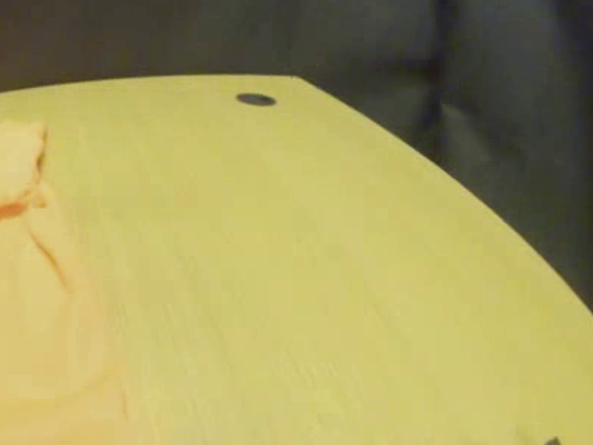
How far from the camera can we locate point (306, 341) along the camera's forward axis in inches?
10.23

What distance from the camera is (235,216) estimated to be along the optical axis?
35.7cm

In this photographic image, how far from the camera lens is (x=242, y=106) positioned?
595 millimetres

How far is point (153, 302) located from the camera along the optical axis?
25.8cm

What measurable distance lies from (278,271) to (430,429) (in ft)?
0.477

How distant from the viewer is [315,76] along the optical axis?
30.99 inches

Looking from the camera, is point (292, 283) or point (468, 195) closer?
point (292, 283)

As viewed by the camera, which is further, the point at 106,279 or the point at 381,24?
the point at 381,24

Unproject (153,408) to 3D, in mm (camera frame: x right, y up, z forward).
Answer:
(-62, -97, 196)

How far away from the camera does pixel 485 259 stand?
0.395m

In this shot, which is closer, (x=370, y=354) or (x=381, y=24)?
(x=370, y=354)

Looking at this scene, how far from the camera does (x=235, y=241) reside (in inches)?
12.89

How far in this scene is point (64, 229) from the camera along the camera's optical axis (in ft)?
0.980

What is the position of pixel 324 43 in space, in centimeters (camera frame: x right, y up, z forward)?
(7.9, 33.7, 76.0)

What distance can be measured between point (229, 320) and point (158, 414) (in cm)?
7.9

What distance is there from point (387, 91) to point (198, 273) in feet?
2.106

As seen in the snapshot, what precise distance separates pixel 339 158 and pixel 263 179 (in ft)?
0.363

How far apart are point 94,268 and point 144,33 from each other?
521mm

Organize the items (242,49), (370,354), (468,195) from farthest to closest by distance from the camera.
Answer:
(242,49), (468,195), (370,354)

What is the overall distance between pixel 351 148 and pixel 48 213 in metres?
0.337

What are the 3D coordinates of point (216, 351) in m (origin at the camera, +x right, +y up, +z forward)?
(-0.041, -0.076, 0.237)

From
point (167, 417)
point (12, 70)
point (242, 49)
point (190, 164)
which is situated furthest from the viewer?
point (242, 49)

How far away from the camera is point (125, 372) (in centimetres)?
21.0
